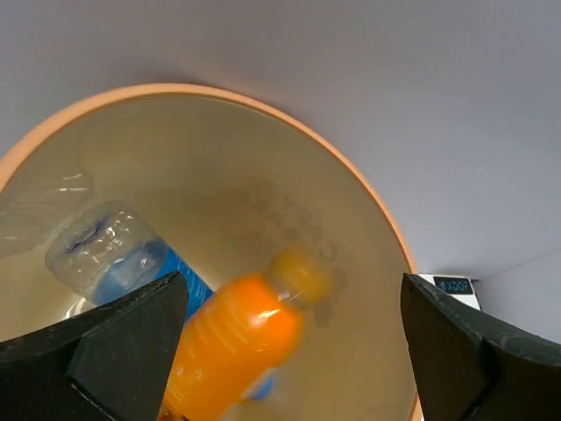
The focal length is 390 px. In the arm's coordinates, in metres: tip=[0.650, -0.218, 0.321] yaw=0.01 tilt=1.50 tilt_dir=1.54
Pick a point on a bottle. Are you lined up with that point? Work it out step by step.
Bottle: at (247, 330)
Spot straight below the gripper: (203, 347)
Gap right in the picture ≈ 0.019 m
Gap up in the picture ≈ 0.010 m
Picture right, in the arm's axes = (cos(yaw), sin(yaw)) = (cos(0.01), sin(0.01)) = (1.000, 0.010)
Picture up, in the arm's axes = (-sin(yaw), cos(yaw)) = (-0.010, 1.000)
Move = gap right × picture right + gap up × picture up = 0.019 × (1.000, 0.010) + 0.010 × (-0.010, 1.000) = (0.019, 0.010) m
Goal = tip + move = (0.650, -0.218) + (0.019, 0.010) = (0.669, -0.208) m
Length of the move = √(0.019² + 0.010²) = 0.021 m
Lined up (within 0.02 m)? 0.021 ≥ 0.02, so no
